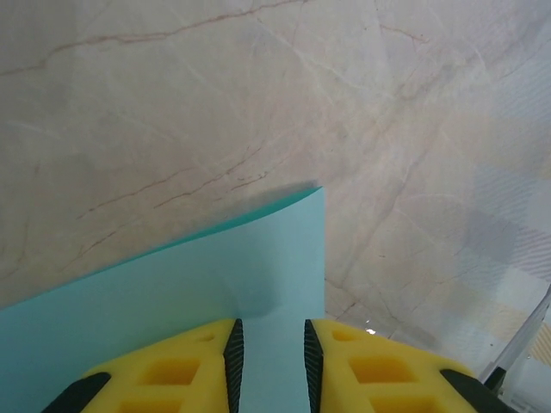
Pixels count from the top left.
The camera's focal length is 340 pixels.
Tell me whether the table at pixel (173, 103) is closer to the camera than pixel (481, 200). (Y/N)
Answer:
Y
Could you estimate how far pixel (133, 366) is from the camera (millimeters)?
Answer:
approximately 64mm
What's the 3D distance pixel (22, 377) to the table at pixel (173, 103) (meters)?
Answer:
approximately 0.061m
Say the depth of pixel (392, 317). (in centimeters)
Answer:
approximately 17.0cm
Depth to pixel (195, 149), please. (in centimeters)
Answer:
approximately 7.3cm
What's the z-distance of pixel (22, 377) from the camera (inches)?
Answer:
approximately 2.6in
